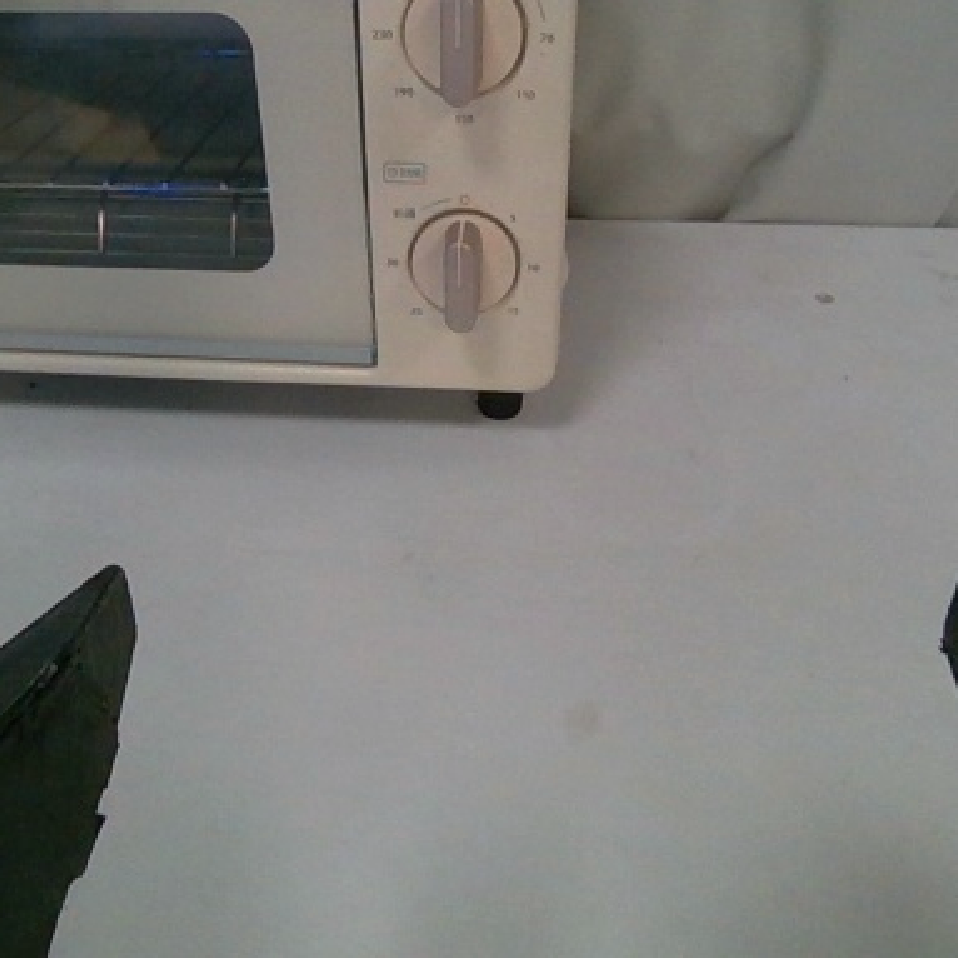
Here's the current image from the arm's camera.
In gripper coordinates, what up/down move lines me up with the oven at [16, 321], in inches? 3.8 inches down.
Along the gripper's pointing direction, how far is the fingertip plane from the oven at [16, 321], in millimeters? 249 millimeters.
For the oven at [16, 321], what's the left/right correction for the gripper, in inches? 6.5 inches to the left.
